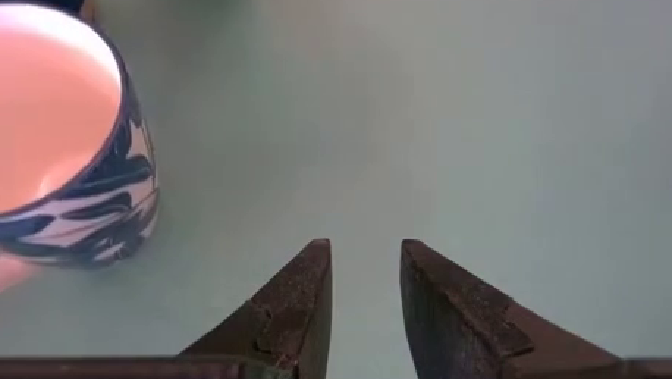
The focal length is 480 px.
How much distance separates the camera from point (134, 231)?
22.1 centimetres

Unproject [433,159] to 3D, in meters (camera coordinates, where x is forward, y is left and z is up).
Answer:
(0.288, -0.059, 0.018)

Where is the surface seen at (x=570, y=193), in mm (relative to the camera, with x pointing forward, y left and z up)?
(292, -142, -2)

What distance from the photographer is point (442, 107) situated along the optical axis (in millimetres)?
303

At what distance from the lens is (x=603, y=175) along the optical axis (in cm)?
30.0

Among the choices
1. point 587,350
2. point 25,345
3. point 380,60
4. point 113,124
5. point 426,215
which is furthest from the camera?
point 380,60

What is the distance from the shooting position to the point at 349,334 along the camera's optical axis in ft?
0.80

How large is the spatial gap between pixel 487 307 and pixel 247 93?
239 mm

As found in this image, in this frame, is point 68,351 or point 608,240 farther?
point 608,240

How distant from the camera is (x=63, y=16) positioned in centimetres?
16.6

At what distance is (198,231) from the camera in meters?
0.25

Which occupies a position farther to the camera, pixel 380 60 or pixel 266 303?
pixel 380 60

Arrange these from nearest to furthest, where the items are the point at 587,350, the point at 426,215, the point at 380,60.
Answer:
1. the point at 587,350
2. the point at 426,215
3. the point at 380,60

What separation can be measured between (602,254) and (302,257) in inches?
9.68

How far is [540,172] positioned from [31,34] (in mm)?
273

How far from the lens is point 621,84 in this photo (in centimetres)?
33.1

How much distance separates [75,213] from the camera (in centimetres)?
16.4

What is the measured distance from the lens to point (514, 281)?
0.27m

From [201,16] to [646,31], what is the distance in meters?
0.32

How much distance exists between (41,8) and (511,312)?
0.18m

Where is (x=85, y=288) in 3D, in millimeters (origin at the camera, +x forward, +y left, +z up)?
(233, 125, -49)

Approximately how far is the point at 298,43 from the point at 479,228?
6.35 inches

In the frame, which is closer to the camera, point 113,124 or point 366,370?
point 113,124
